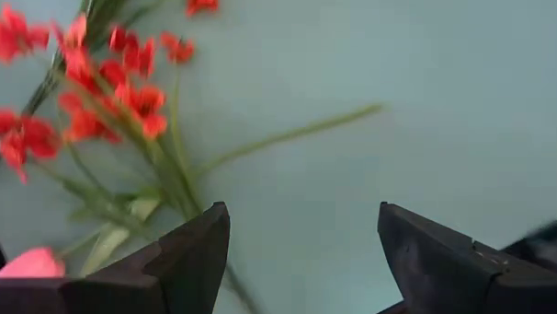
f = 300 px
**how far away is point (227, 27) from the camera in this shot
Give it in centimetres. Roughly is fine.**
25

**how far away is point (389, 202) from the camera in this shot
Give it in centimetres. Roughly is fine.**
26

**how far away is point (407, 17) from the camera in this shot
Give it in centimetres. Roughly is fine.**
26

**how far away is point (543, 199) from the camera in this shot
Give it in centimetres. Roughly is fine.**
27

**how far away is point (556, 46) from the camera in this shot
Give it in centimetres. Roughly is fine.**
27

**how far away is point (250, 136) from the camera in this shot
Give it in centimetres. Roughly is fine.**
25

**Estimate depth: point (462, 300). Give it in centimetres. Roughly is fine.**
6

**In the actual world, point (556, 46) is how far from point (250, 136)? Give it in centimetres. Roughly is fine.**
29

